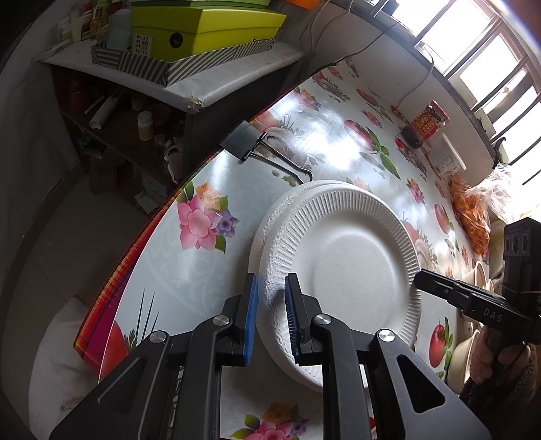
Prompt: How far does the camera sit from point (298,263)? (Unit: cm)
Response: Roughly 14.4 cm.

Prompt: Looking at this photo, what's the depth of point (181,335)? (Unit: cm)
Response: Roughly 7.1 cm.

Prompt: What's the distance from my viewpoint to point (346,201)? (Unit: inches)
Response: Roughly 6.7 in.

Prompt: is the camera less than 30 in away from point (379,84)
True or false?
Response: True.

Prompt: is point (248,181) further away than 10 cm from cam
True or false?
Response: True.

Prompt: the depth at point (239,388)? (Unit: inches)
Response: Roughly 4.3 in.

